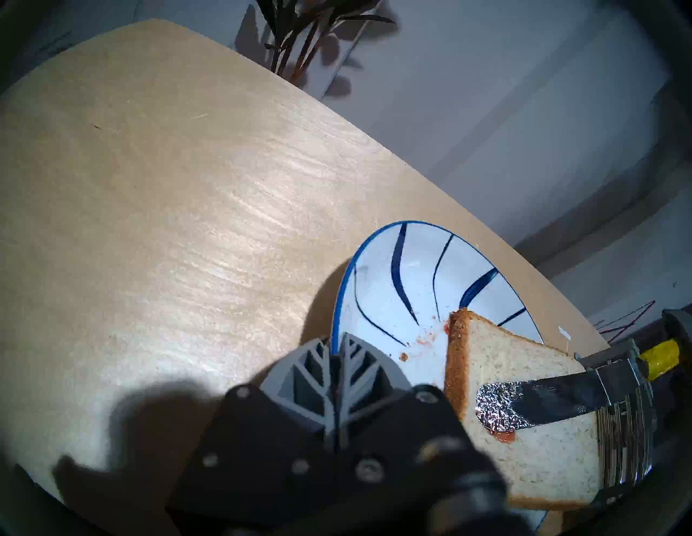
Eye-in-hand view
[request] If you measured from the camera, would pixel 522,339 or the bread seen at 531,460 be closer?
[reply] the bread seen at 531,460
